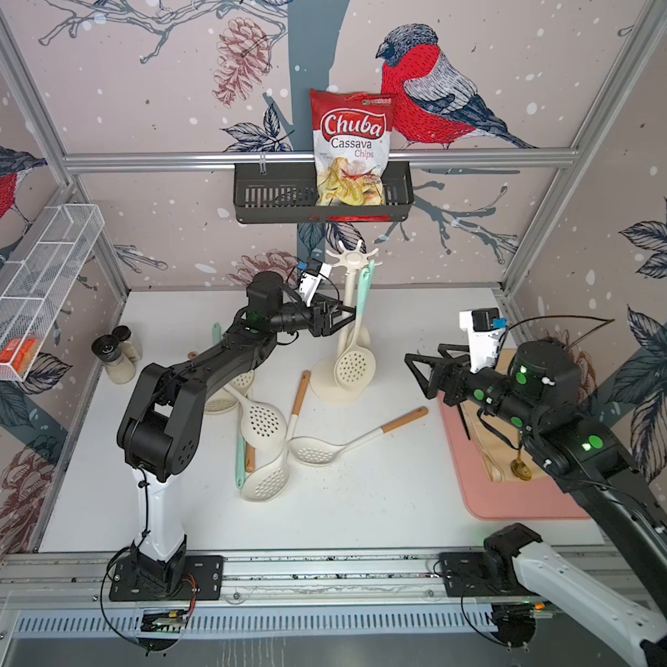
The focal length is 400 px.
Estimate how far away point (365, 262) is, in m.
0.719
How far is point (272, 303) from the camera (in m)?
0.737
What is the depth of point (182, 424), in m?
0.522
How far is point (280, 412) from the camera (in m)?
0.962
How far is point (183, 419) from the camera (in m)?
0.521
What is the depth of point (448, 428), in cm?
92.8
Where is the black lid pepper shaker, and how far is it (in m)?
(106, 347), 0.954 m
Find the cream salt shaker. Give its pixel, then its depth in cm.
(122, 332), 100.2 cm
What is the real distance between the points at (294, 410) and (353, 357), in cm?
20.1
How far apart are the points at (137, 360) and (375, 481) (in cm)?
66.1
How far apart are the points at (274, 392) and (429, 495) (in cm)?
41.3
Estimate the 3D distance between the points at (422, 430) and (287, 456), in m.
0.320
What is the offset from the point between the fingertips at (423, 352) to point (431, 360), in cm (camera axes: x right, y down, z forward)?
-1.4, 0.5, -8.2
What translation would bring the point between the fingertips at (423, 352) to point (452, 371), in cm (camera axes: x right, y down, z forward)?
1.0, 1.9, -10.1
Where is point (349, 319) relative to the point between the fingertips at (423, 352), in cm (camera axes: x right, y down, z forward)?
-10.9, -5.6, 11.6
